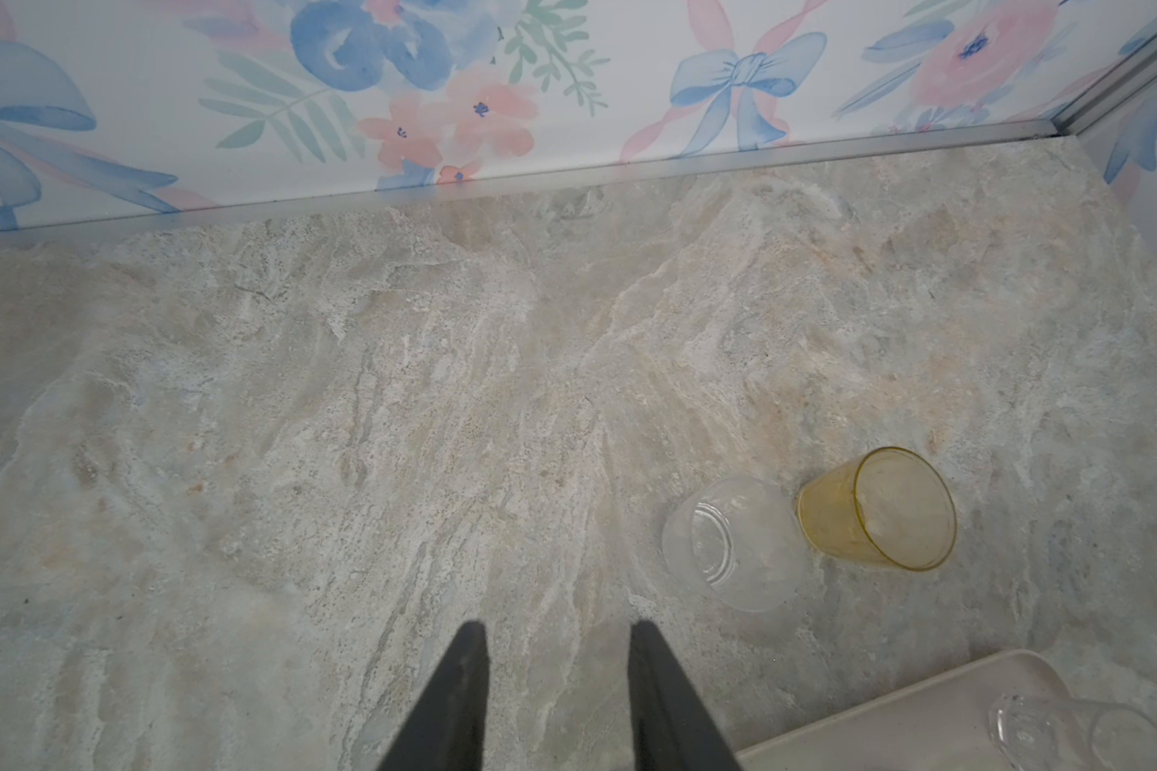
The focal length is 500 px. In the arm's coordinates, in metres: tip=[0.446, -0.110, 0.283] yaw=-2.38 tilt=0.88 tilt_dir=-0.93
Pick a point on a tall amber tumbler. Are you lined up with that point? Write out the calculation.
Tall amber tumbler: at (857, 514)
Going straight down, the gripper lands at: (511, 599)
Error right in the picture ≈ 0.212 m
Error up in the picture ≈ 0.045 m
Picture right, in the arm's axes = (cos(yaw), sin(yaw)) = (cos(-2.38), sin(-2.38)) = (-0.724, -0.690)
Picture up, in the arm's axes = (-sin(yaw), cos(yaw)) = (0.690, -0.724)
Move = error right × picture right + error up × picture up = 0.212 × (-0.724, -0.690) + 0.045 × (0.690, -0.724) = (-0.122, -0.179) m
New position = tip + move = (0.446, -0.110) + (-0.122, -0.179) = (0.324, -0.289) m
Distance to move = √((-0.122)² + (-0.179)²) = 0.217 m
Lined up (within 0.02 m)? 0.217 ≥ 0.02, so no
